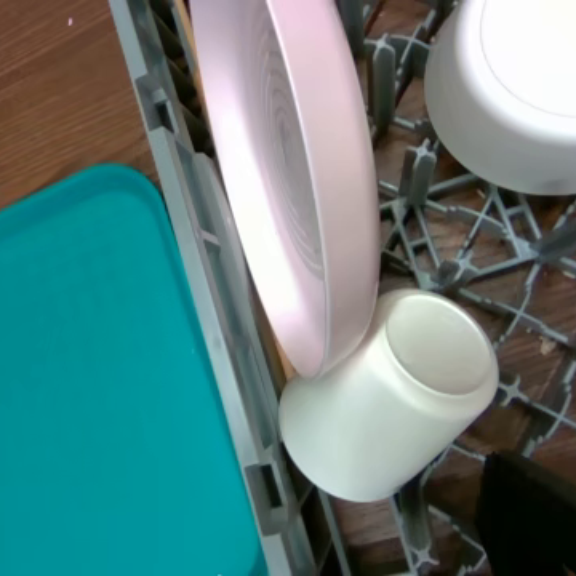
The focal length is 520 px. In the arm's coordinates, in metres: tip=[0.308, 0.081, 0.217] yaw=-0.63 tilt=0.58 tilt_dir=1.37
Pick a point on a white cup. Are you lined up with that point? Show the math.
White cup: pixel (372, 416)
Spot straight below the gripper: (310, 397)
Offset right in the image ≈ 0.024 m
Offset up in the image ≈ -0.005 m
Image right, in the arm's axes = (cos(yaw), sin(yaw)) = (cos(-0.63), sin(-0.63)) = (0.808, -0.589)
Image up, in the arm's axes = (-sin(yaw), cos(yaw)) = (0.589, 0.808)
Move = offset right * image right + offset up * image up = 0.024 * (0.808, -0.589) + (-0.005) * (0.589, 0.808) = (0.016, -0.018) m
New position = tip + move = (0.308, 0.081) + (0.016, -0.018) = (0.324, 0.063) m
Distance to move = sqrt(0.016^2 + (-0.018)^2) = 0.024 m
Lined up (within 0.02 m)? 0.024 >= 0.02, so no
